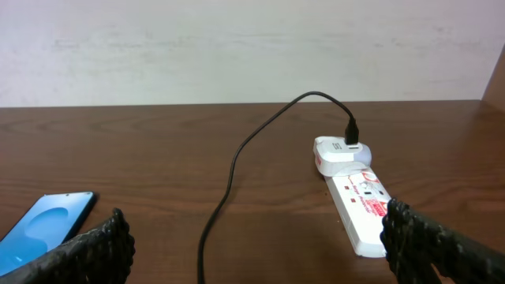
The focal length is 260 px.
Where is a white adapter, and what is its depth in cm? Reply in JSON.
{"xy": [360, 196], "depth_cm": 30.8}
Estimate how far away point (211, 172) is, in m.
0.394
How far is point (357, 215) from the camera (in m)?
0.282
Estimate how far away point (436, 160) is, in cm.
41.1
